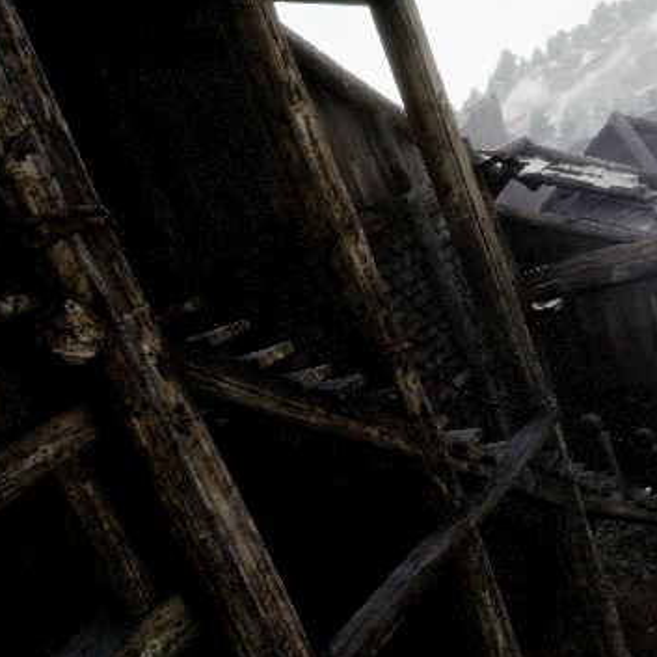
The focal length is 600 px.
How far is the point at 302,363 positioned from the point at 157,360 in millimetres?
4187

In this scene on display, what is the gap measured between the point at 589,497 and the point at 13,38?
296 inches

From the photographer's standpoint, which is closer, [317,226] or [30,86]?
[30,86]

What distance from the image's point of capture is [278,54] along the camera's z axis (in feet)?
15.6

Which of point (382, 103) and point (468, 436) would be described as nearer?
point (468, 436)

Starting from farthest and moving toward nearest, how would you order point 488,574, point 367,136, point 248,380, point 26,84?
point 367,136 → point 488,574 → point 248,380 → point 26,84

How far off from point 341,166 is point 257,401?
570cm

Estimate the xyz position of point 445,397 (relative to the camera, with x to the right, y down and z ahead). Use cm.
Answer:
(182, 115, 956)

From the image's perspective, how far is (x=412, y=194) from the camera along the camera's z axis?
29.4 feet

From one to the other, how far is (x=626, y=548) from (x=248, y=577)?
11.1m

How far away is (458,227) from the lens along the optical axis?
676 cm

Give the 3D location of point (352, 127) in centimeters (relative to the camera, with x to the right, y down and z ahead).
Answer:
(30, -285, 941)

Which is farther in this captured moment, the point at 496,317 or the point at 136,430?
the point at 496,317

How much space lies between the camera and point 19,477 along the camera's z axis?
2.74m

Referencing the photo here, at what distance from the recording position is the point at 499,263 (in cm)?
684

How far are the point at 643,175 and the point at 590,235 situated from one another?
4635 millimetres

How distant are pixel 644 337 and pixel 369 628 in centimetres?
1201

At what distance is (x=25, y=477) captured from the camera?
276 cm

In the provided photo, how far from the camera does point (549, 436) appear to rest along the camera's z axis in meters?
7.03

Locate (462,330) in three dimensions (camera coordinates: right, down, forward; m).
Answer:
(2.17, 0.11, 10.24)

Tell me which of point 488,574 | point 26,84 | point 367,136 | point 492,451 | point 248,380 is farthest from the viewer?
point 367,136

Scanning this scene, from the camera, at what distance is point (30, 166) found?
3.07 m

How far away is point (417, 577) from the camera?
463 cm
